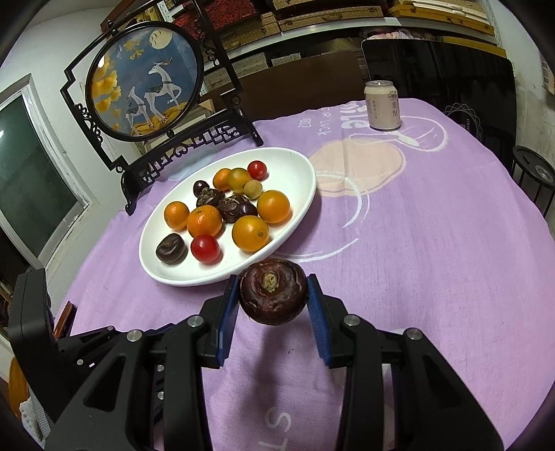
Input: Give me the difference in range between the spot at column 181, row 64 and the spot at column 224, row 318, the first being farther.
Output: 10.0 inches.
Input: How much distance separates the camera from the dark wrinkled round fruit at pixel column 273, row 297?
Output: 4.2 inches.
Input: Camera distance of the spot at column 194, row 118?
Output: 42.6 inches.
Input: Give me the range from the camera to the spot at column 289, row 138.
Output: 16.5 inches.
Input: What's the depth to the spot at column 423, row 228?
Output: 6.6 inches.
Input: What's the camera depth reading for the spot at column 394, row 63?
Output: 65.8 inches.
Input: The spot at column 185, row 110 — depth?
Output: 16.3 inches.
